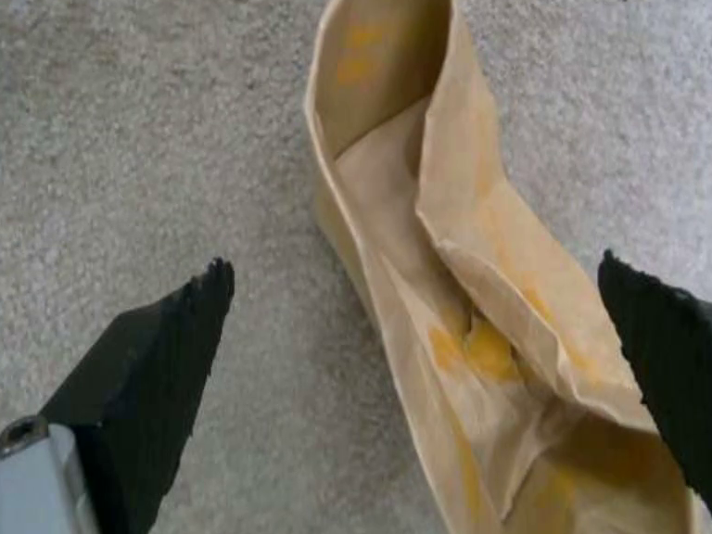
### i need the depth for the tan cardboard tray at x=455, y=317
The camera is 0.188 m from the tan cardboard tray at x=455, y=317.

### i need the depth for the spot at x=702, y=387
The camera is 0.084 m from the spot at x=702, y=387.

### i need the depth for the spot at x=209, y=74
The camera is 0.183 m from the spot at x=209, y=74.

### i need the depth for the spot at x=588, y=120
The camera is 0.214 m from the spot at x=588, y=120.

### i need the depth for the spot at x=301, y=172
The camera is 0.184 m from the spot at x=301, y=172.

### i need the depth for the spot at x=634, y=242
The camera is 0.210 m from the spot at x=634, y=242.

